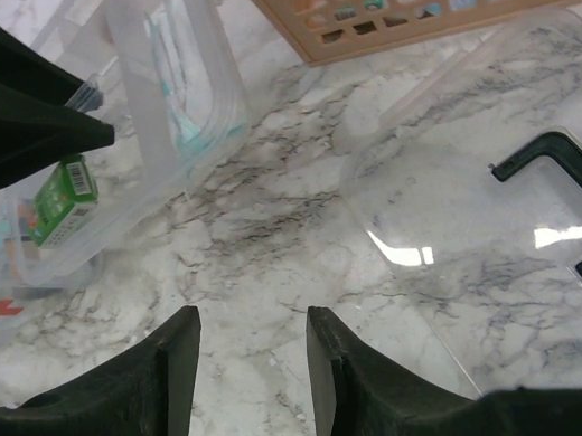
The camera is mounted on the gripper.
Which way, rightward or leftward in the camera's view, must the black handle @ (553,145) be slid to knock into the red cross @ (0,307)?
leftward
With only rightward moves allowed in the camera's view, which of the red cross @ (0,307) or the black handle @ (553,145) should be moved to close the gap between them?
the red cross
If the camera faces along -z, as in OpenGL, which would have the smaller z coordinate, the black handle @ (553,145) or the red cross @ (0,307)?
the red cross
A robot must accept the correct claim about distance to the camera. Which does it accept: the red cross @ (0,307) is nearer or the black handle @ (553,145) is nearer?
the black handle is nearer
